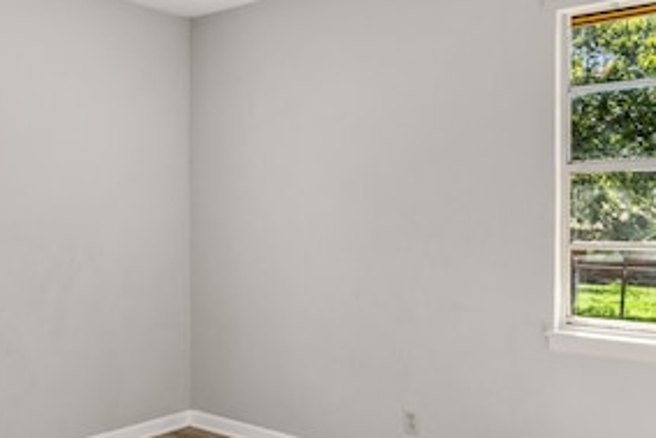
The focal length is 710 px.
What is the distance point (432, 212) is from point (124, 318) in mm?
1933

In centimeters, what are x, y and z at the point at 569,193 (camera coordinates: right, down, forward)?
(106, -11, 346)

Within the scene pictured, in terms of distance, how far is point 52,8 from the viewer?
379 centimetres

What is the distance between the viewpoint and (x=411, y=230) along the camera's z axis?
3810 mm

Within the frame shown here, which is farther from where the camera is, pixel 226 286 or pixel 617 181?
pixel 226 286

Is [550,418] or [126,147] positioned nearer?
[550,418]

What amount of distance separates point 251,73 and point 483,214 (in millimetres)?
1701

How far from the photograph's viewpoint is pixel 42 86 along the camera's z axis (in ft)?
12.3

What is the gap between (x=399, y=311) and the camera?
12.6 ft

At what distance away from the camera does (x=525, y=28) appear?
349 cm

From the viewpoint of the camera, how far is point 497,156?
140 inches

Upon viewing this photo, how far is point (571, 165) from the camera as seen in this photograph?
11.3 feet

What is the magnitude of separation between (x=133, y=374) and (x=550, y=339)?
2388 millimetres

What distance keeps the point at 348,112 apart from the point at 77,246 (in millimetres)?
1710

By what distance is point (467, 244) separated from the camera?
3643 mm

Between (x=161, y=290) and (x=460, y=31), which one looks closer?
(x=460, y=31)

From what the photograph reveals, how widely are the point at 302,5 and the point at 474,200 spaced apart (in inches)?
60.5

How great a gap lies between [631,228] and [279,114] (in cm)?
196

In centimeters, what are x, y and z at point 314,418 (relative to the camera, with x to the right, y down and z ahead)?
(-10, 115, 414)

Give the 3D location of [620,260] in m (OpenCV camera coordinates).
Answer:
(1.23, 0.18, 3.35)

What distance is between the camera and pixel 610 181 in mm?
3382
